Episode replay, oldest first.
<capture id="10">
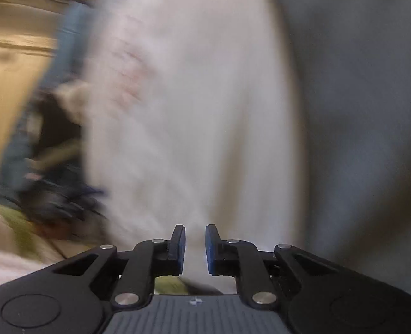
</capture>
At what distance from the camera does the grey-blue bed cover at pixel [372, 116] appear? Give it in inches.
It's roughly 4.5 inches from the lens.
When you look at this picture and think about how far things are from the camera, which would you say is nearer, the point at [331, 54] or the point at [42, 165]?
It's the point at [331, 54].
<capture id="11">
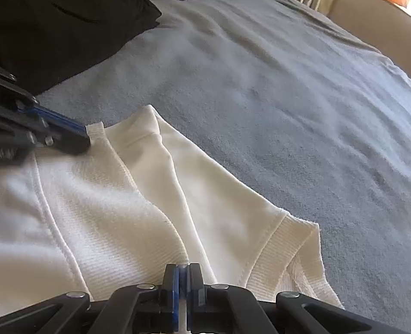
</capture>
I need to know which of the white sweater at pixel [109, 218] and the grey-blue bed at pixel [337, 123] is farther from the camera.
Looks like the grey-blue bed.
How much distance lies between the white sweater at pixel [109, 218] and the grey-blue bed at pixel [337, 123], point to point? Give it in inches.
The distance is about 12.2 inches.
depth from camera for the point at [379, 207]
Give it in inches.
Estimated at 11.2 inches.
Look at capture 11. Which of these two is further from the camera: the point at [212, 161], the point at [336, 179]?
The point at [336, 179] is deeper.
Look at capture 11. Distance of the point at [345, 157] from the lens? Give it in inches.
Approximately 12.8 inches.
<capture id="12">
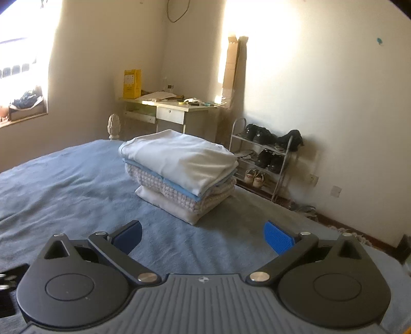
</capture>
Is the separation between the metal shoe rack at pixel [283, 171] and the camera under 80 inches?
yes
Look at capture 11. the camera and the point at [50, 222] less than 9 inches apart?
yes
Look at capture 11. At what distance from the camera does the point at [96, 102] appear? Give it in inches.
The point at [96, 102] sits about 11.2 inches away.
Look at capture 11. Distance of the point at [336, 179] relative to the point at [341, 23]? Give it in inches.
Roughly 58.4 inches in a straight line.
